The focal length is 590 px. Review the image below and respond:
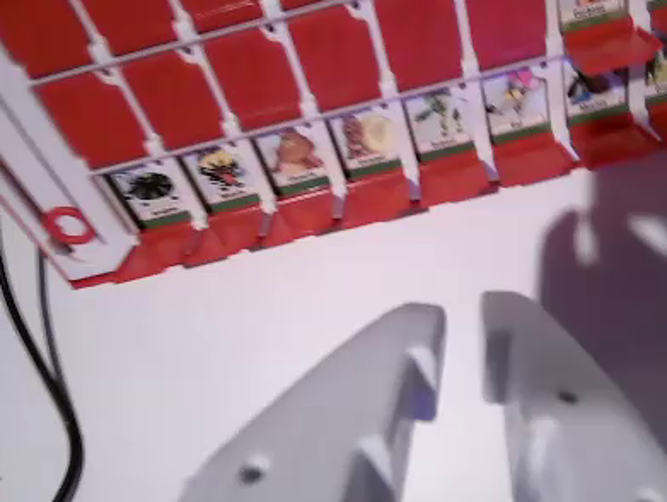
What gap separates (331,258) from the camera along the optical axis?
268mm

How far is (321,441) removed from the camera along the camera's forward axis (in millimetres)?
69

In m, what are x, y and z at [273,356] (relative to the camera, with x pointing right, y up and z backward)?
(-0.026, -0.047, -0.271)

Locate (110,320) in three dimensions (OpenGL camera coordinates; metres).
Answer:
(-0.102, -0.032, -0.290)

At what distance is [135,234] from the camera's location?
10.62 inches

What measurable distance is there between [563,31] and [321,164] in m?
0.11

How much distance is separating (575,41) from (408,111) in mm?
67

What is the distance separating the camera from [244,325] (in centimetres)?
27.5

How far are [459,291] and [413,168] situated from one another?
5.8cm

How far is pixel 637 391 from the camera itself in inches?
9.08

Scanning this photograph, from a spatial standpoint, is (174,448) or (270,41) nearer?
(270,41)

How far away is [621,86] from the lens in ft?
0.72

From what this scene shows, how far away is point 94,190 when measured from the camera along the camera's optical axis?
0.25 m

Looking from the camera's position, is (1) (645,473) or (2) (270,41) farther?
(2) (270,41)

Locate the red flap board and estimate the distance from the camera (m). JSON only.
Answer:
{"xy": [376, 48], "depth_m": 0.211}

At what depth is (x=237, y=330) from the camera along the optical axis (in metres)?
0.28

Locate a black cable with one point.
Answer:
(72, 434)

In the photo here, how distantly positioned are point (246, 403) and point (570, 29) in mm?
205

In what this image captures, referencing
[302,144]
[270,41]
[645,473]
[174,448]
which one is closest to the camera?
[645,473]
